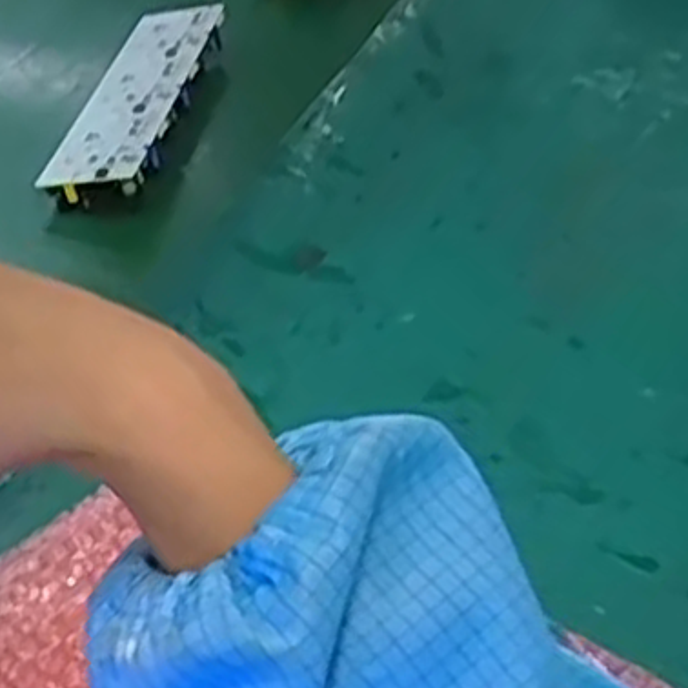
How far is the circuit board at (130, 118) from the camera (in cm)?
80.0
